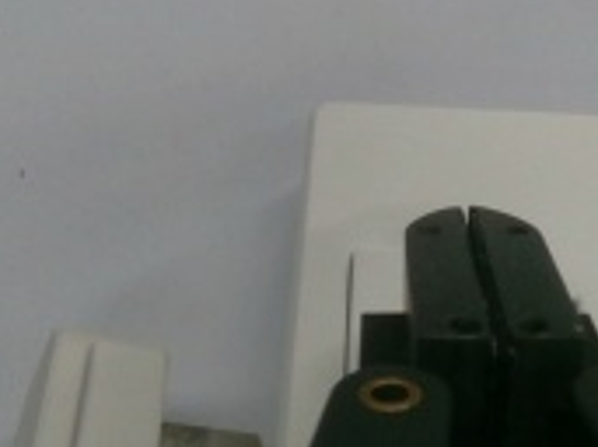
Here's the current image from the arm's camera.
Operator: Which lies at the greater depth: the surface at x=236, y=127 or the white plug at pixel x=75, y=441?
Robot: The surface at x=236, y=127
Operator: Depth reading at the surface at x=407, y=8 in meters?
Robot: 0.196 m
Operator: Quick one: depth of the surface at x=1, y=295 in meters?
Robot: 0.154 m
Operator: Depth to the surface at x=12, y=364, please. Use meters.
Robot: 0.146 m
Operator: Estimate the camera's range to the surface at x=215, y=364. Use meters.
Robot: 0.144 m
